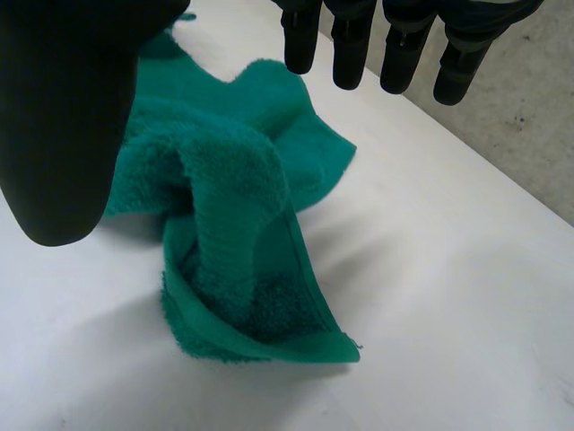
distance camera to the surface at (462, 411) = 221 mm
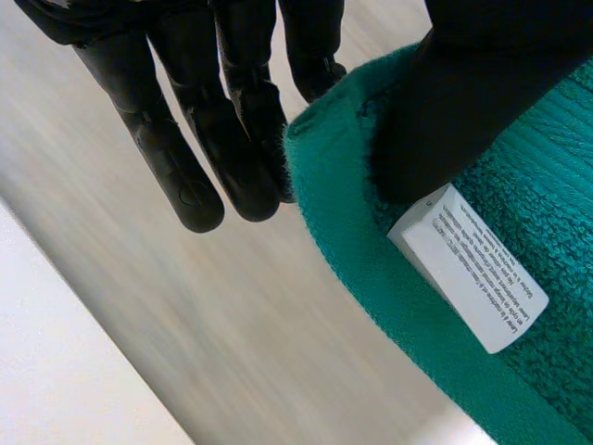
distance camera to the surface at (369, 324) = 515 mm
